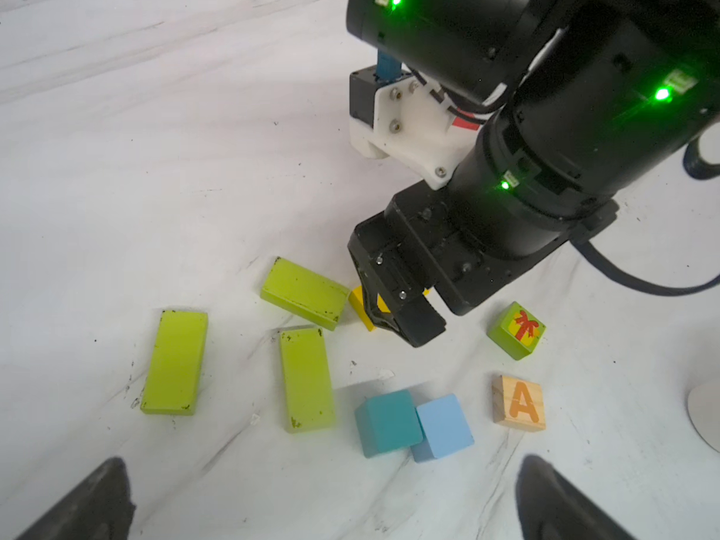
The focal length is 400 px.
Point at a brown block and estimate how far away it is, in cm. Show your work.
Pixel: (520, 408)
Edges: (493, 403), (543, 403)
Span in the image = 543 − 493 = 50 px
True span ≈ 3.5 cm
Depth = focal length × true span ÷ span in the image = 400 × 3.5 ÷ 50 = 28.0 cm
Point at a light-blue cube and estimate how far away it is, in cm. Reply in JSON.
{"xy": [445, 428], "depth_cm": 24.4}
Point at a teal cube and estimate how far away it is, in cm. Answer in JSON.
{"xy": [386, 418], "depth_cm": 24.1}
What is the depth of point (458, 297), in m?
0.187
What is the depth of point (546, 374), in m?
0.307
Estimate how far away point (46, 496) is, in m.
0.219
